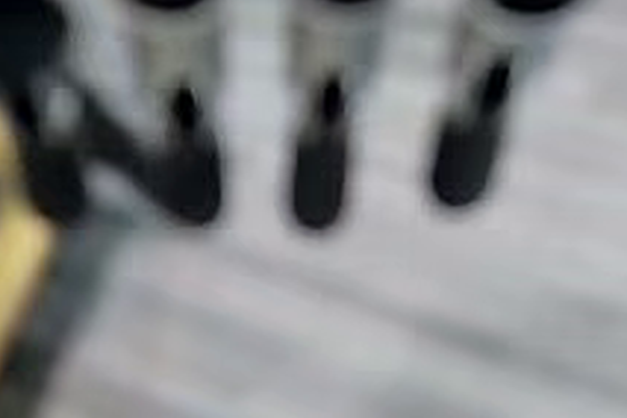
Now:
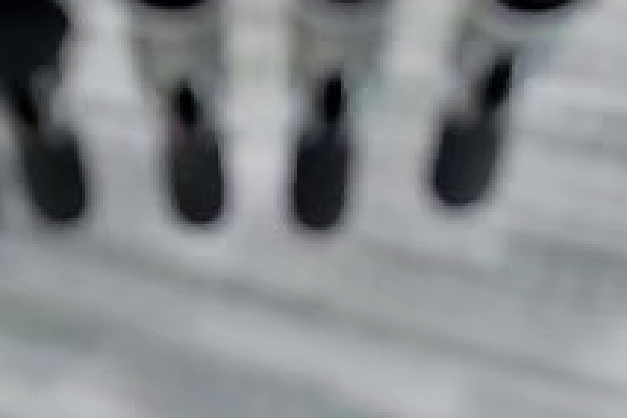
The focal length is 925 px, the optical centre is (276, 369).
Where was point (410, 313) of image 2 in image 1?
[591, 359]
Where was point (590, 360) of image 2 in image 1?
out of view
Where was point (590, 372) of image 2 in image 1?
out of view
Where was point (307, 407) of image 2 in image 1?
out of view
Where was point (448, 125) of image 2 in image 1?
on the gripper
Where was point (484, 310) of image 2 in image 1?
out of view
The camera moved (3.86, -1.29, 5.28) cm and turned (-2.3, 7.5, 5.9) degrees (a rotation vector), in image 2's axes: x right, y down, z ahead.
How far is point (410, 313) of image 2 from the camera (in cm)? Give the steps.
Match in image 1: (591, 359)
Lens distortion: small
Corrected for the turn = (591, 359) rotated by (2.3, -7.5, -5.9) degrees = (457, 298)
Disparity in x = 457 - 410 = 47 px
Pixels from centre = 457 - 276 = 181 px
Depth = (focal length · move right - pixels from centre · move ahead) / disparity = (925 · 3.86 - 181 · 5.28) / 47 = (3570.5 - 955.68) / 47 = 2614.82 / 47 = 55.6 cm
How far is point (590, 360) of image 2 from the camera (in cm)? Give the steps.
Match in image 1: out of view, so can't triangulate
Estimated depth ≈ 52.7 cm
